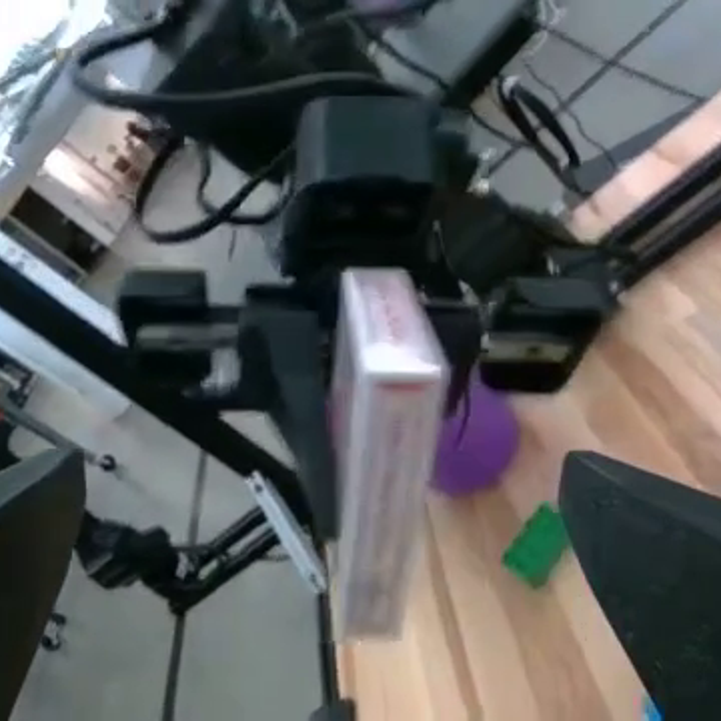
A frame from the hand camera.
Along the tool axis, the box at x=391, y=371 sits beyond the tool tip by 0.043 m.
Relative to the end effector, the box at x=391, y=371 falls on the right.
